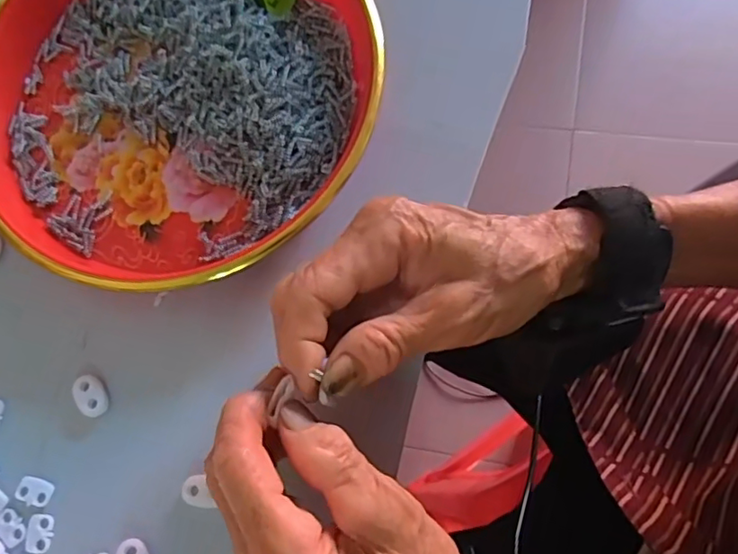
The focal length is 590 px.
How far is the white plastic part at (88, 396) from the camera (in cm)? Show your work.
Endpoints: (90, 373), (90, 418)
True size ≈ 2.2 cm
Size in the image = 418 − 373 = 45 px
Distance = focal length × true size / size in the image = 590 × 2.2 / 45 = 28.8 cm
